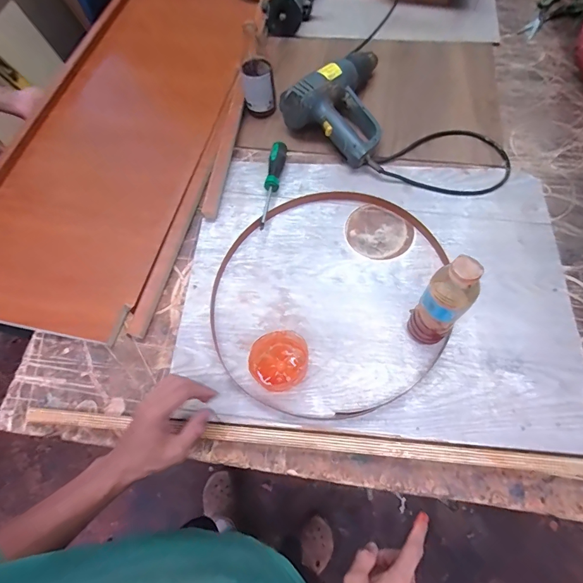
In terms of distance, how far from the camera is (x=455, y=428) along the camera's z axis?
50.2cm

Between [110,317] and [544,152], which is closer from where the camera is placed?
[110,317]

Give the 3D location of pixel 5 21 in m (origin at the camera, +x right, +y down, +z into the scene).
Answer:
(-1.087, -1.027, 1.412)

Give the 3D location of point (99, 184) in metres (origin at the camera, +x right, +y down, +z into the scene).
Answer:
(-0.370, -0.207, 0.717)

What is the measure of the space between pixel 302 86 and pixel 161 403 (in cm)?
57.9

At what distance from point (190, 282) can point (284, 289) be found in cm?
15.8

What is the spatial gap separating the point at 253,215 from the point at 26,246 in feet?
1.370

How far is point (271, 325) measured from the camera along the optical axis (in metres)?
0.581

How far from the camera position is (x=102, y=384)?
0.561m

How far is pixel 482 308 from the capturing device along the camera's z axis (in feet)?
1.883

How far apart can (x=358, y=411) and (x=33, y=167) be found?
0.771 m

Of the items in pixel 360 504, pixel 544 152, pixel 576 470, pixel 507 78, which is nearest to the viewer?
pixel 576 470

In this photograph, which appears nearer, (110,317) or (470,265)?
(470,265)

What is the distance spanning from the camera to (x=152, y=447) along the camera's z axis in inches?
16.41

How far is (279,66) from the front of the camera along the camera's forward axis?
2.705 feet

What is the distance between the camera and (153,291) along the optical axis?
0.607m

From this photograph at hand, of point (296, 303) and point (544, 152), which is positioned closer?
point (296, 303)

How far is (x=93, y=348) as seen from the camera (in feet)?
1.921

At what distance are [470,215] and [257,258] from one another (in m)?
0.375

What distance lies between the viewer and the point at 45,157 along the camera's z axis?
2.461 ft

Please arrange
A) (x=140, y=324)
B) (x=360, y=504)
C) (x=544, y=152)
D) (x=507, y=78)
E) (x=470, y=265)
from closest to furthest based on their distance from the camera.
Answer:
(x=470, y=265)
(x=140, y=324)
(x=544, y=152)
(x=507, y=78)
(x=360, y=504)

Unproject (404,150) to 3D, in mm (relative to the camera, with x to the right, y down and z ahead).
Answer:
(216, -269, 711)

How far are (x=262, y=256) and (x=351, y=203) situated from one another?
19.0 centimetres
